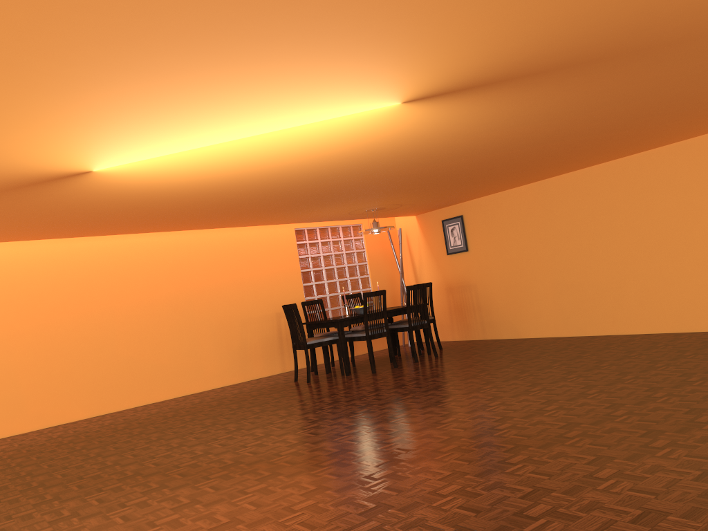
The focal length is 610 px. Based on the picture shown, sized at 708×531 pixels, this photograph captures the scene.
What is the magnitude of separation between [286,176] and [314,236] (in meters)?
3.44

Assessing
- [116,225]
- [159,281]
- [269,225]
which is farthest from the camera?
[269,225]

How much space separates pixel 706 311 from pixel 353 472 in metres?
4.11

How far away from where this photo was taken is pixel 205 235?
22.7 feet

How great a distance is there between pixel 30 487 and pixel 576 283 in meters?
5.24

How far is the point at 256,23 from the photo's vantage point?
194cm

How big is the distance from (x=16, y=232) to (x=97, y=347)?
1.57 meters

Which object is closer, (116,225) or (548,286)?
(116,225)

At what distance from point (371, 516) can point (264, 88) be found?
1.74 meters

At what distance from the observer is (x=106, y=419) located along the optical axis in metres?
5.71

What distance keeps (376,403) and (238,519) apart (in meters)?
2.11

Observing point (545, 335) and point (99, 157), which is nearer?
point (99, 157)

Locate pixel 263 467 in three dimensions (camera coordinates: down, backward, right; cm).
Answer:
(104, -316, -47)

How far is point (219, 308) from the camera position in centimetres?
691

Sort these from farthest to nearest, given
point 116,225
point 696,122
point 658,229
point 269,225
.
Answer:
point 269,225 → point 658,229 → point 116,225 → point 696,122

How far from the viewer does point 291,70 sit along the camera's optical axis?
2382mm

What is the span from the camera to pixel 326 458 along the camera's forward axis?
315 centimetres

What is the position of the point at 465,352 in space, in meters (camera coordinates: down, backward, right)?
(0.94, -6.61, 1.20)

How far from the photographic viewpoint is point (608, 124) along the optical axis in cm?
430

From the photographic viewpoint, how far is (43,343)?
5.82 meters

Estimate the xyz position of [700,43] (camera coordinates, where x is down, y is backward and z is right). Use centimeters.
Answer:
(-102, -281, 159)

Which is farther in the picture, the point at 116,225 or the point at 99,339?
the point at 99,339

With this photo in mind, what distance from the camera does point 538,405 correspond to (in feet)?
11.9
